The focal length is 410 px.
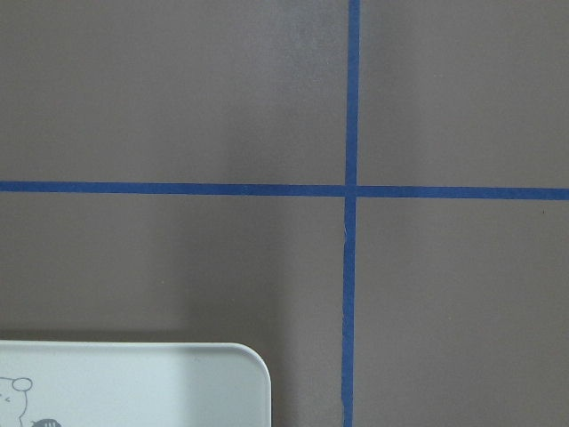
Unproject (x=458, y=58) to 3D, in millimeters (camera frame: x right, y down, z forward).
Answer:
(155, -137, 365)

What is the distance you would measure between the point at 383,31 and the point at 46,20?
0.32 metres

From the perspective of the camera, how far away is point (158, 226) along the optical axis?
37.4 cm

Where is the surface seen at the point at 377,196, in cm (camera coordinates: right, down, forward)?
(8.2, -1.4, 36.4)

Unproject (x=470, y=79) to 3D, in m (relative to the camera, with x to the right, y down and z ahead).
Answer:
(0.165, -0.118, 0.363)

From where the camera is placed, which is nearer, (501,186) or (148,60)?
(501,186)

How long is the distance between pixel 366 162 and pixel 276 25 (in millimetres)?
150

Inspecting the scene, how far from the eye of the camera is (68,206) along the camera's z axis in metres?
0.38

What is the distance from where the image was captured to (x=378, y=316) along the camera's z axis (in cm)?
35.9

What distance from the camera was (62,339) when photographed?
37.4 cm

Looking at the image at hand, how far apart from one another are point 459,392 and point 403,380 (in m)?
0.05

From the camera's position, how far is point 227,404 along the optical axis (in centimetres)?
35.8

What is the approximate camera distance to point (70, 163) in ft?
1.25

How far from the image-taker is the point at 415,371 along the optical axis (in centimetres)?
35.5

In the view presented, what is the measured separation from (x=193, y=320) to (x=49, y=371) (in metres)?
0.14

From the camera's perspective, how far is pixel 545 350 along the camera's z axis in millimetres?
351

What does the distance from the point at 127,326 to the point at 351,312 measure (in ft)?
0.66

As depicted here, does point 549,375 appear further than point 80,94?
No

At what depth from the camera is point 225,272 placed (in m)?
0.37

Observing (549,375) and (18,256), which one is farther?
(18,256)

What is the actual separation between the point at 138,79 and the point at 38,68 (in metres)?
0.10
